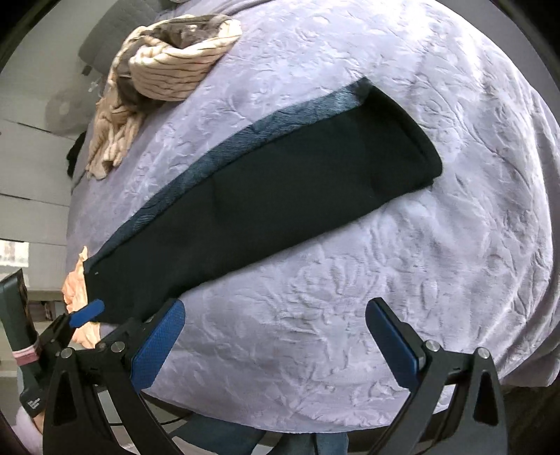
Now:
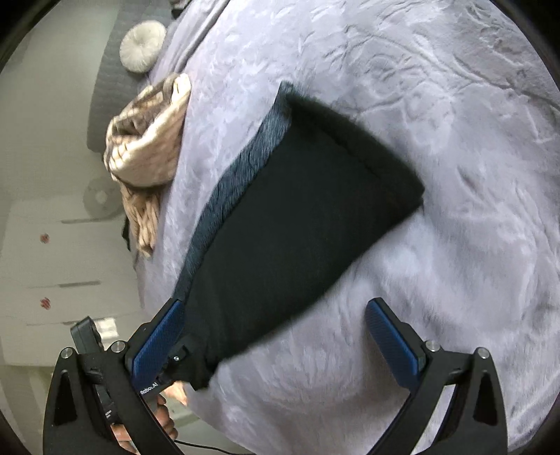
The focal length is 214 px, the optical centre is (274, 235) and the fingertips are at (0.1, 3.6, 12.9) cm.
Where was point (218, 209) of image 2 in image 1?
[264, 133]
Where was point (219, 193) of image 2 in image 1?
[272, 121]
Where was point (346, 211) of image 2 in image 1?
[389, 170]
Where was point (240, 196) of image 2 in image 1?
[293, 130]
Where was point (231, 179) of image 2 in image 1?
[291, 115]
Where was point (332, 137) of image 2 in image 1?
[399, 125]
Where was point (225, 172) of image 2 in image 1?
[285, 108]
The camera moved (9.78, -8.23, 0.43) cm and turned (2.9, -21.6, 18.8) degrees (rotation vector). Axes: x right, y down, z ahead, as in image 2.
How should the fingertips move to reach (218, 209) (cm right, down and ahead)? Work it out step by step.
In image 1: (264, 133)
Lens distortion: small
Without the rotation = (264, 133) rotated by (-2.9, 21.6, -18.8) degrees = (313, 139)
Shift in x = 313 - 218 = 95 px
Pixels from centre = 313 - 274 = 39 px
Depth = (focal length * move right - pixels from centre * move ahead) / shift = (214 * 9.78 - 39 * 0.43) / 95 = (2092.92 - 16.77) / 95 = 2076.15 / 95 = 21.9 cm
Right of the camera ~ -5.9 cm
Down from the camera ~ -2.7 cm
Offset = (right, down, depth) - fingertips = (-5.9, -2.7, 21.9) - (0.1, 3.6, 12.9) = (-6.0, -6.3, 9.0) cm
Between the fingers? no
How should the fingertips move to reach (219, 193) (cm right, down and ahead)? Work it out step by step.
In image 1: (272, 121)
Lens distortion: noticeable, but triangulation still works here
Without the rotation = (272, 121) rotated by (-2.9, 21.6, -18.8) degrees = (317, 124)
Shift in x = 317 - 219 = 98 px
Pixels from centre = 317 - 274 = 43 px
Depth = (focal length * move right - pixels from centre * move ahead) / shift = (214 * 9.78 - 43 * 0.43) / 98 = (2092.92 - 18.49) / 98 = 2074.43 / 98 = 21.2 cm
Right of the camera ~ -5.6 cm
Down from the camera ~ -4.3 cm
Offset = (right, down, depth) - fingertips = (-5.6, -4.3, 21.2) - (0.1, 3.6, 12.9) = (-5.7, -7.9, 8.3) cm
Between the fingers? no
